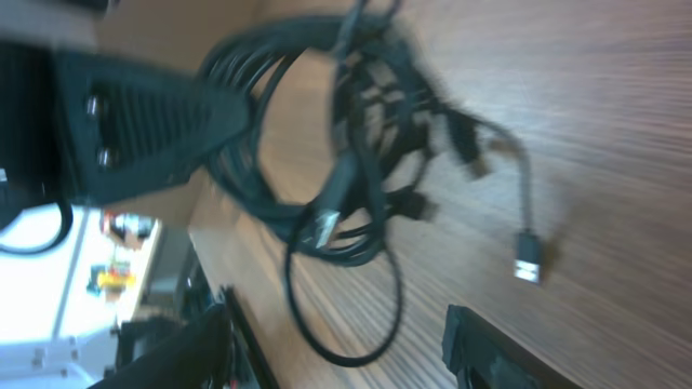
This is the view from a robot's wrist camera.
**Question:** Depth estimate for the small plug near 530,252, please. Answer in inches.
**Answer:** about 8.5 in

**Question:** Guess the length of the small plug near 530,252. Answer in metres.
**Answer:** about 0.030 m

